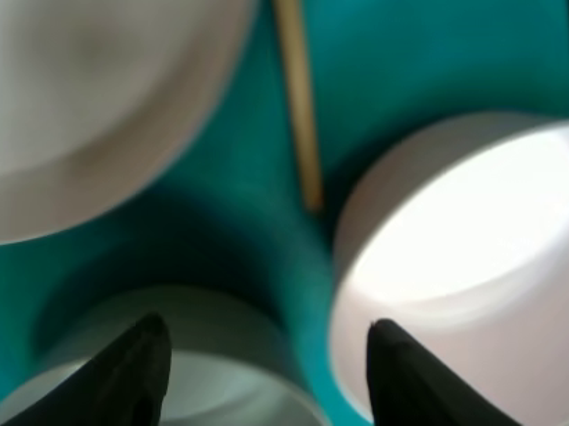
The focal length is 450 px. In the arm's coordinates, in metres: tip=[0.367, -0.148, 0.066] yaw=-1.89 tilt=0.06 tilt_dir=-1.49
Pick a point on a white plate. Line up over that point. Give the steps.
White plate: at (33, 44)
Spot straight below the gripper: (257, 195)
Offset right in the picture ≈ -0.064 m
Offset up in the picture ≈ 0.051 m
Picture right, in the arm's axes = (cos(yaw), sin(yaw)) = (cos(-1.89), sin(-1.89)) = (-0.314, -0.949)
Picture up, in the arm's axes = (-sin(yaw), cos(yaw)) = (0.949, -0.314)
Move = offset right × picture right + offset up × picture up = -0.064 × (-0.314, -0.949) + 0.051 × (0.949, -0.314) = (0.068, 0.045) m
New position = tip + move = (0.367, -0.148) + (0.068, 0.045) = (0.435, -0.103) m
Distance to move = √(0.068² + 0.045²) = 0.082 m
Lined up before moving (within 0.02 m)? 0.082 ≥ 0.02, so no
